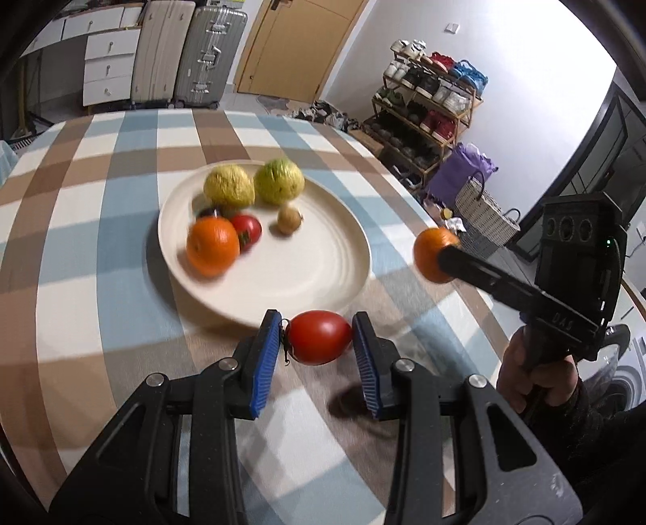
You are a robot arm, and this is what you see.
Q1. check: width of the small brown fruit at pixel [290, 219] < 40 mm?
A1. Yes

Q2. Quick one: depth of the cream plate? (in mm) Reply in plain English.
A2. The cream plate sits about 236 mm away.

Q3. I'd like the distance from the camera to the small brown fruit at pixel [290, 219]. (in mm) Reply in plain English.
A3. About 233 mm.

